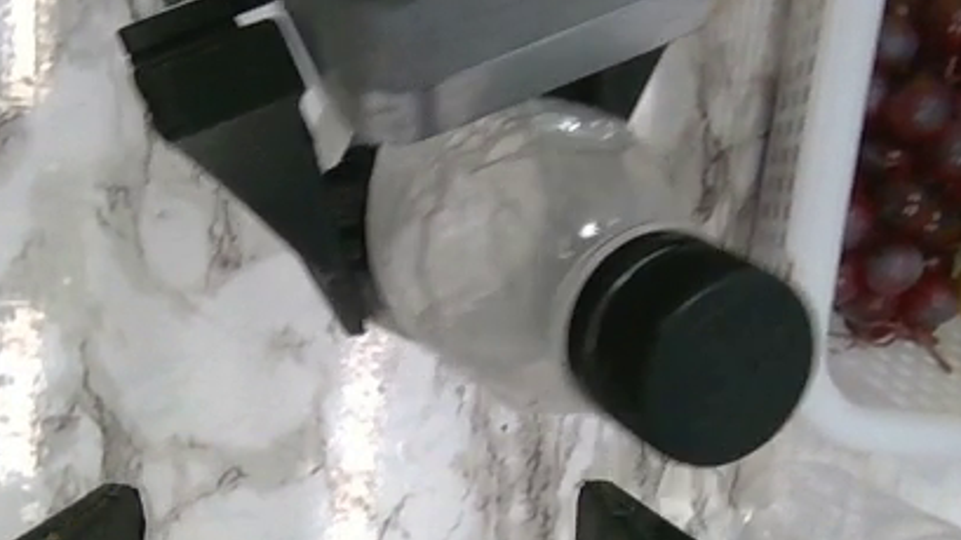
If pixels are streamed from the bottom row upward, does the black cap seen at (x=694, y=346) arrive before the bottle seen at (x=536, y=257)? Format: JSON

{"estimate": "yes"}

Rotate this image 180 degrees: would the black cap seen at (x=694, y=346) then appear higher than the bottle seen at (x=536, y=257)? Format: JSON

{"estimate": "yes"}

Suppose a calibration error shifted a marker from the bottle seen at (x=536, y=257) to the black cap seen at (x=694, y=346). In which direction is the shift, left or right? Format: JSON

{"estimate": "right"}

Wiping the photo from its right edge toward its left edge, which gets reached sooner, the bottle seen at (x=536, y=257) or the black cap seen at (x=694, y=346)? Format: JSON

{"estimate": "the black cap"}

